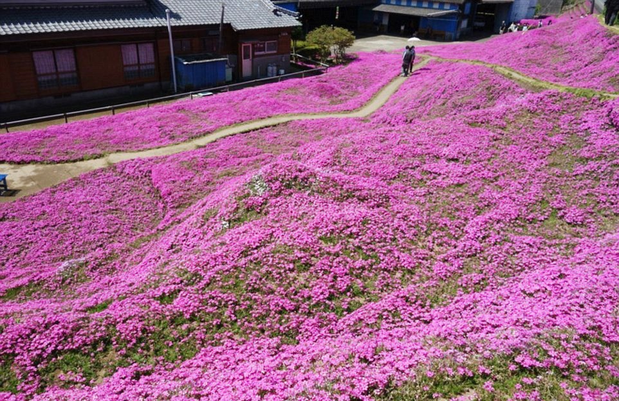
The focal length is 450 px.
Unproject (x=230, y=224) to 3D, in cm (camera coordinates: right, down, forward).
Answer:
(-369, 112, 2102)

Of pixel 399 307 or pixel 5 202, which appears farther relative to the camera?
pixel 5 202

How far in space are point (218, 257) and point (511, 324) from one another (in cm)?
1088

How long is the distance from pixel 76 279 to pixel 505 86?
31989 mm

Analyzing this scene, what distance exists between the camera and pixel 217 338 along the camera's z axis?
15.1m

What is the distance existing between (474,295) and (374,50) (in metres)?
61.8

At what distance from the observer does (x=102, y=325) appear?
604 inches

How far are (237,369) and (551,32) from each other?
62214mm

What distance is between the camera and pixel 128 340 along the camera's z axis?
15.0 meters

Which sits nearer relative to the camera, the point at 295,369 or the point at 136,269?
the point at 295,369

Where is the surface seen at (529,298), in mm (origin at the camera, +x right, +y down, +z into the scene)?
(7498, 3338, 15398)

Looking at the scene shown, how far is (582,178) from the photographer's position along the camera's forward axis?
2319 cm

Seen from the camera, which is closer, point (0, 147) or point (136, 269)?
point (136, 269)

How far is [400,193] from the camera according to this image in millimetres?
23172

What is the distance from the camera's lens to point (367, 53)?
67.7 m

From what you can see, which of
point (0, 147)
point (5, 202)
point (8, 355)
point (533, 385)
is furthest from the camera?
point (0, 147)

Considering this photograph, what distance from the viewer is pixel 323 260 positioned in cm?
1788

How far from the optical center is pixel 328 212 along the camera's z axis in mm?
20719

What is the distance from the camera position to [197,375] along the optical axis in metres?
13.5

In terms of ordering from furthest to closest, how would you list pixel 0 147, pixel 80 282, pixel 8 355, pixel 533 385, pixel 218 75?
1. pixel 218 75
2. pixel 0 147
3. pixel 80 282
4. pixel 8 355
5. pixel 533 385

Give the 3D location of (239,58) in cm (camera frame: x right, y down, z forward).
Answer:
(-796, -1625, 5159)

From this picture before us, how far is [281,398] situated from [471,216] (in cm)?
1342

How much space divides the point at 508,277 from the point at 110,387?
14268 mm
